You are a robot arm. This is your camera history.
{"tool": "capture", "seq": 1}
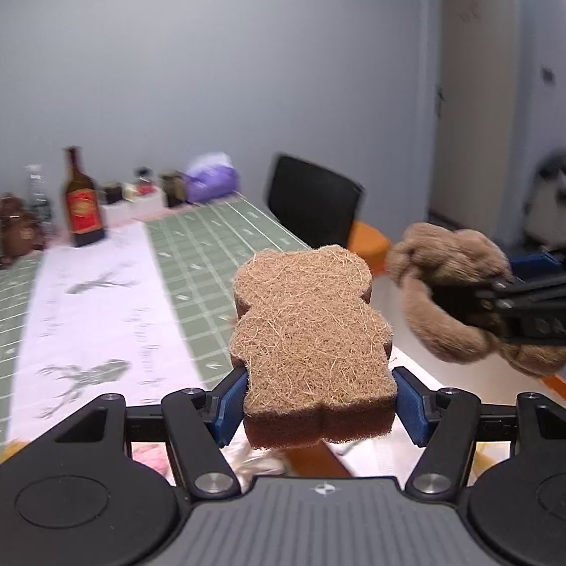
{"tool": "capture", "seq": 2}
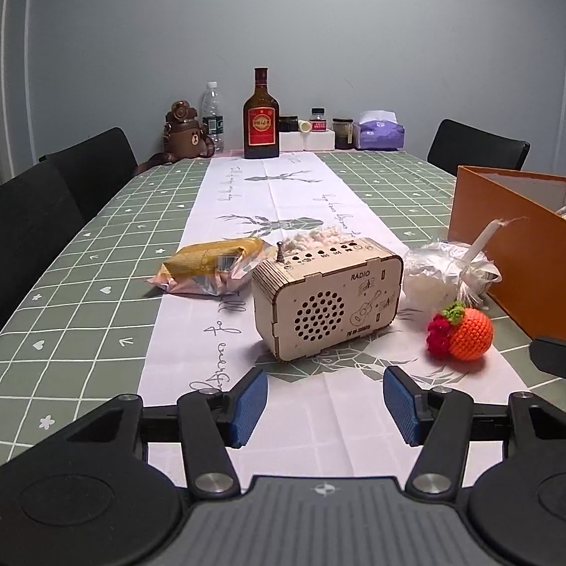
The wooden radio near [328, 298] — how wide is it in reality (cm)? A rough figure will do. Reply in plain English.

In reality, the wooden radio near [328, 298] is 8 centimeters wide.

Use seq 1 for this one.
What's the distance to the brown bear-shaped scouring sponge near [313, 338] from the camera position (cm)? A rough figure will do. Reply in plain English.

The camera sees the brown bear-shaped scouring sponge near [313, 338] at a depth of 16 centimeters.

